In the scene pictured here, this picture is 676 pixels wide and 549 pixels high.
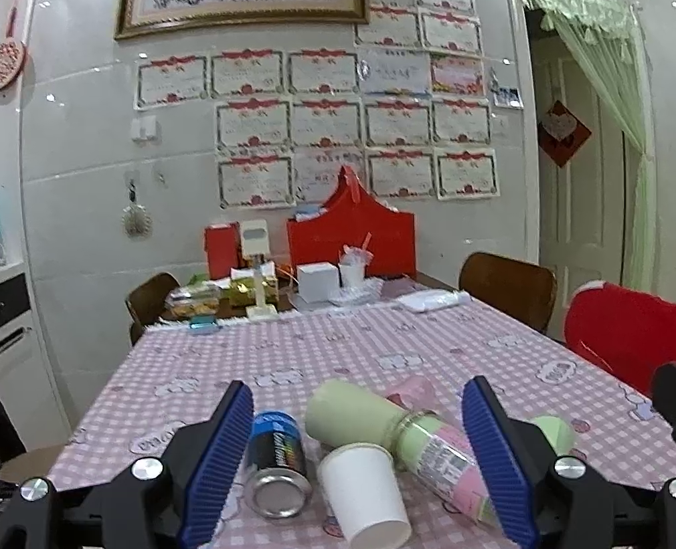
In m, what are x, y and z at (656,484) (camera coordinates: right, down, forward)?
(0.340, 0.226, 0.301)

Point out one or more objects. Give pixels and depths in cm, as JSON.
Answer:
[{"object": "dark can", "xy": [277, 463], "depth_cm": 34.9}, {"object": "white paper cup", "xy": [364, 500], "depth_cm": 30.6}, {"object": "red chair", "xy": [650, 343], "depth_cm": 65.1}]

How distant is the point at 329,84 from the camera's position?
1429 mm

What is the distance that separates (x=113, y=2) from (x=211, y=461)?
179.9cm

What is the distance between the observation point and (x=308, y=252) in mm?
1337

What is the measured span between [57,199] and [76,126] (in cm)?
28.9

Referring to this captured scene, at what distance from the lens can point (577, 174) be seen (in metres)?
2.166

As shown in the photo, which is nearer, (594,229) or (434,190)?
(434,190)

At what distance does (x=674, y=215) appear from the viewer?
1711 millimetres

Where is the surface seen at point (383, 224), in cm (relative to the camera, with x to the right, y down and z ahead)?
(15.0, -16.5, 134.7)

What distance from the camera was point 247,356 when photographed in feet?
2.517

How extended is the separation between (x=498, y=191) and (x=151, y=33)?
1544mm

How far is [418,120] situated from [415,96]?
9.9cm

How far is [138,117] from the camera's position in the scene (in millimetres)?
1319

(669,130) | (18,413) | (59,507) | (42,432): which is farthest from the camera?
(669,130)

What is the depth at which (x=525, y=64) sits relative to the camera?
1547mm

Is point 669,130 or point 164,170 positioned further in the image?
point 669,130

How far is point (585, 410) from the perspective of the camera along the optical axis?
476mm
